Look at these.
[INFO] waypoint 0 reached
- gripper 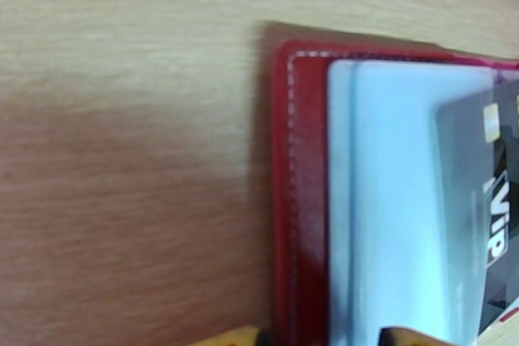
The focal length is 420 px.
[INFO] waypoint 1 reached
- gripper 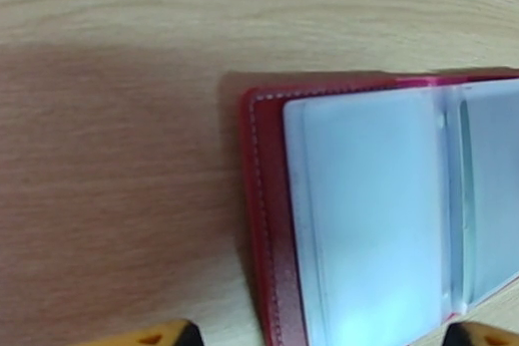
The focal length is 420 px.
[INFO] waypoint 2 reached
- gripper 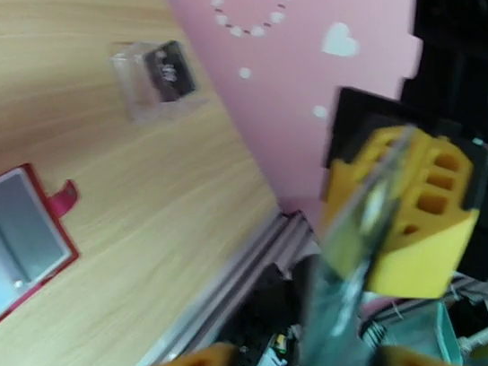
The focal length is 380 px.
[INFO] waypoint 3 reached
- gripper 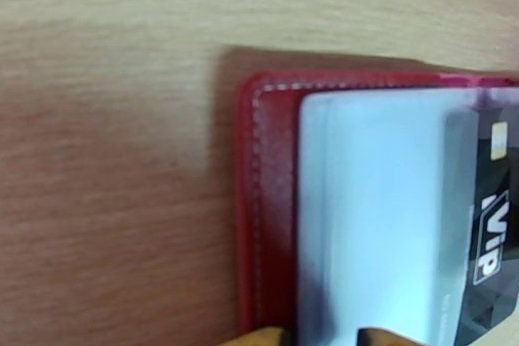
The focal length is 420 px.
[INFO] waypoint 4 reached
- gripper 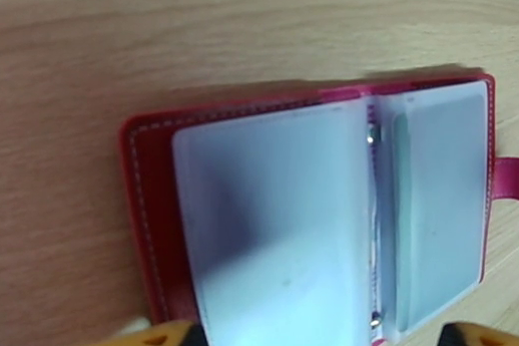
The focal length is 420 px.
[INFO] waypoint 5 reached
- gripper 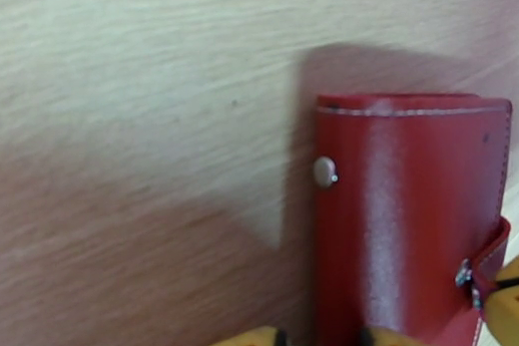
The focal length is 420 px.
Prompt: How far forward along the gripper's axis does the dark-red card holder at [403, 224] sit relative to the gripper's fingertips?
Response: 0.5 in

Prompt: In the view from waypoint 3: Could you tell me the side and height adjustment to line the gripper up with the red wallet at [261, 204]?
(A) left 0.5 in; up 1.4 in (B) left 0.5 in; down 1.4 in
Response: (A)

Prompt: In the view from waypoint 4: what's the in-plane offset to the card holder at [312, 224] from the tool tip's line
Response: left 0.1 in; up 0.4 in

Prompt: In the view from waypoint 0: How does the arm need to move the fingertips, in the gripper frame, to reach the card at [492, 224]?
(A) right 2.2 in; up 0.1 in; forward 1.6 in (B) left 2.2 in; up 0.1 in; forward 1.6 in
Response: (A)

